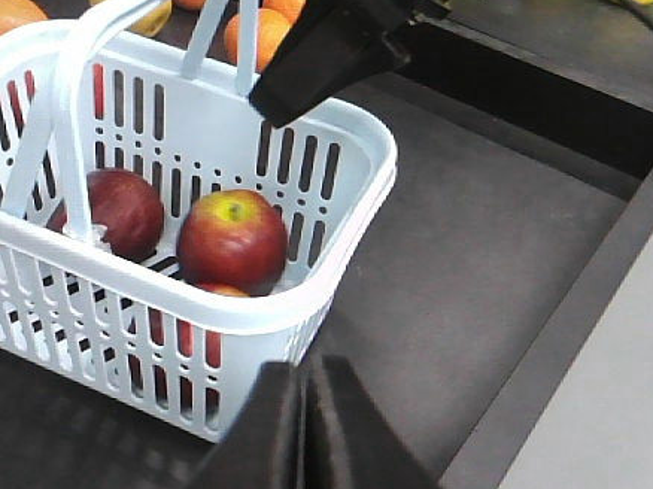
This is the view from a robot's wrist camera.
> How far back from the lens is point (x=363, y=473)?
About 8.2 cm.
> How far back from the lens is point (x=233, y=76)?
About 47.0 cm.
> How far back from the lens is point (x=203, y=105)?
About 48.6 cm.
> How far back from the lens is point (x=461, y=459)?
About 38.7 cm.
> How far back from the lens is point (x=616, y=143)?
About 70.6 cm.
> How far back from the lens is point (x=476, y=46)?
About 74.5 cm.
